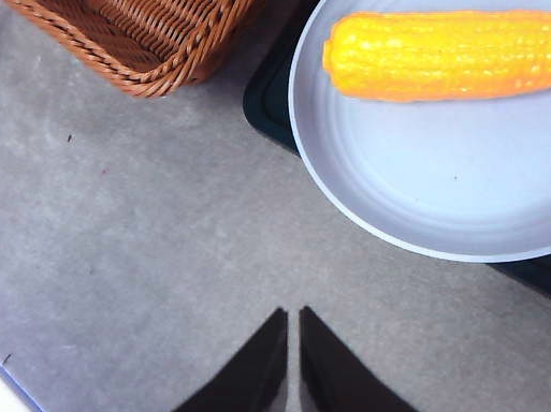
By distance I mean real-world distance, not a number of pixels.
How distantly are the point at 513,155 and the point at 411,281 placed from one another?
0.088m

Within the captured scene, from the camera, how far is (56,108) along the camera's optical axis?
37.8cm

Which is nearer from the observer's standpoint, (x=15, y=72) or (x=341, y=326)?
(x=341, y=326)

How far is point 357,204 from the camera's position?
0.264 metres

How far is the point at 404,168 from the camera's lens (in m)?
0.278

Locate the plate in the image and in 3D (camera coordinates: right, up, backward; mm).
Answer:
[455, 197], at (100, 4, -265)

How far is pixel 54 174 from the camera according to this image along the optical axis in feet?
1.190

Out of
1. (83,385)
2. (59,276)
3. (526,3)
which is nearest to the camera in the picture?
(526,3)

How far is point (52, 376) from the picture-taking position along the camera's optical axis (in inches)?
12.67

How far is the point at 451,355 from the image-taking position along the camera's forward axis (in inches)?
9.86

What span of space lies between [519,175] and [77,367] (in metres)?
0.291

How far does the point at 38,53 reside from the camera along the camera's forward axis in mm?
399

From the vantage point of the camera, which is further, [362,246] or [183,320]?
[183,320]

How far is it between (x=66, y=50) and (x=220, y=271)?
0.227 m

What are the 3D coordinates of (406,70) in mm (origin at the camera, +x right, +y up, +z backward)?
(70, 72, -256)

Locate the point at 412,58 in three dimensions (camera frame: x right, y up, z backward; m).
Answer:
(0.072, 0.078, -0.253)

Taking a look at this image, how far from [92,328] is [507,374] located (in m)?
0.248

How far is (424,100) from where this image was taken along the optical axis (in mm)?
274
